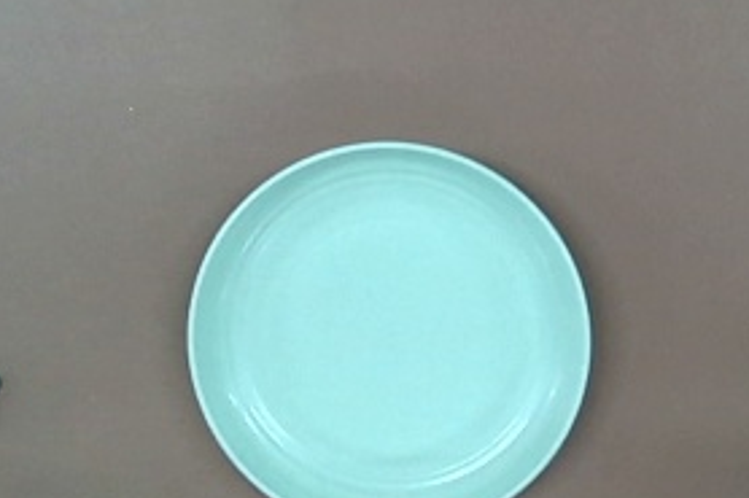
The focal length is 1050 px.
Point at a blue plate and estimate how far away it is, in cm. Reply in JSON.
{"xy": [389, 313], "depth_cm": 53.3}
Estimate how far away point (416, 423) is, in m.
0.540
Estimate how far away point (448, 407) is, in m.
0.538
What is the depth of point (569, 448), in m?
0.543
